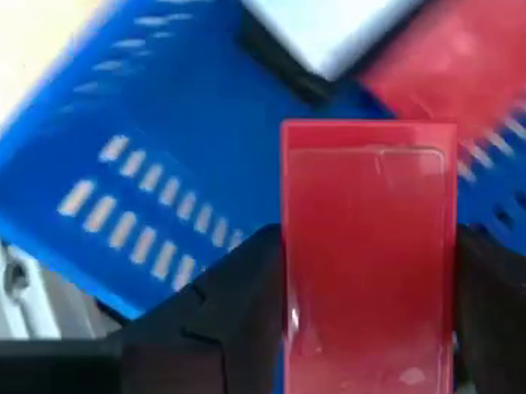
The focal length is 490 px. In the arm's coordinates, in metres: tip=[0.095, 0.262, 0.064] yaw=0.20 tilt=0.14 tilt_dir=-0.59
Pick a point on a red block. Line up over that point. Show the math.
Red block: pixel (369, 264)
Spot straight below the gripper: (362, 243)
Offset right in the image ≈ -0.001 m
Offset up in the image ≈ 0.002 m
Image right, in the arm's axes = (cos(yaw), sin(yaw)) = (cos(0.20), sin(0.20)) = (0.980, 0.199)
Image up, in the arm's axes = (-sin(yaw), cos(yaw)) = (-0.199, 0.980)
Move = offset right × image right + offset up × image up = -0.001 × (0.980, 0.199) + 0.002 × (-0.199, 0.980) = (-0.001, 0.002) m
New position = tip + move = (0.095, 0.262) + (-0.001, 0.002) = (0.094, 0.264) m
Distance to move = √((-0.001)² + 0.002²) = 0.002 m
Lined up to begin with (within 0.02 m)? 0.002 < 0.02, so yes
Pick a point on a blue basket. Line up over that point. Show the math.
Blue basket: pixel (135, 189)
Spot straight below the gripper: (362, 243)
Offset right in the image ≈ -0.062 m
Offset up in the image ≈ -0.009 m (as if seen from straight overhead; perspective puts the point's pixel above the landing spot)
Image right, in the arm's axes = (cos(yaw), sin(yaw)) = (cos(0.20), sin(0.20)) = (0.980, 0.199)
Image up, in the arm's axes = (-sin(yaw), cos(yaw)) = (-0.199, 0.980)
Move = offset right × image right + offset up × image up = -0.062 × (0.980, 0.199) + (-0.009) × (-0.199, 0.980) = (-0.059, -0.021) m
New position = tip + move = (0.095, 0.262) + (-0.059, -0.021) = (0.036, 0.241) m
Distance to move = √((-0.059)² + (-0.021)²) = 0.063 m
Lined up to begin with (within 0.02 m)? 0.063 ≥ 0.02, so no
